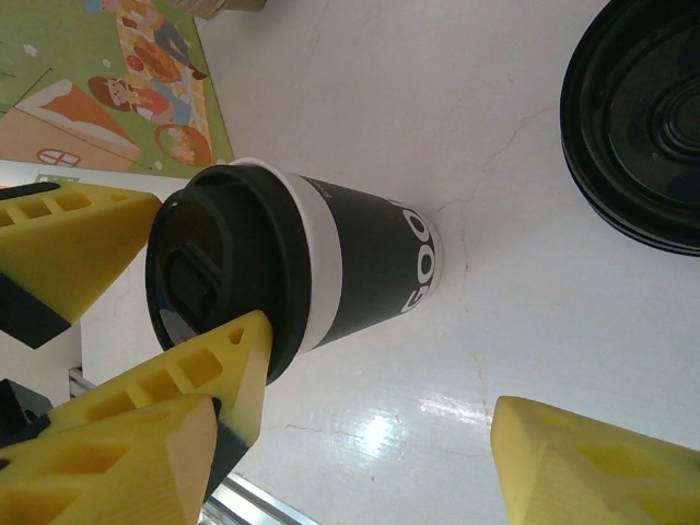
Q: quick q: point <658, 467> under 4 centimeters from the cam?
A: No
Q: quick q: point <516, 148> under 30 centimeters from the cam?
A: Yes
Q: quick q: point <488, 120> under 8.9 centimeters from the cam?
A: No
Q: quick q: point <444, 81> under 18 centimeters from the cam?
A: No
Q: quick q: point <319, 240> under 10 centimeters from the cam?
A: No
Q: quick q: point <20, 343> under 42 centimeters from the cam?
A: No
